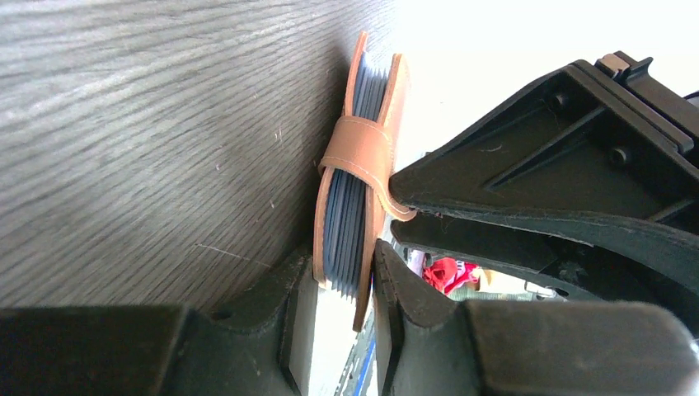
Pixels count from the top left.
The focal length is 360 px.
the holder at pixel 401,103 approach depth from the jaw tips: 0.042 m
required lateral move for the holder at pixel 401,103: right
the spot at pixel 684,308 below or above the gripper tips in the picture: below
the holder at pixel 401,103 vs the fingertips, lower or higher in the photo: higher
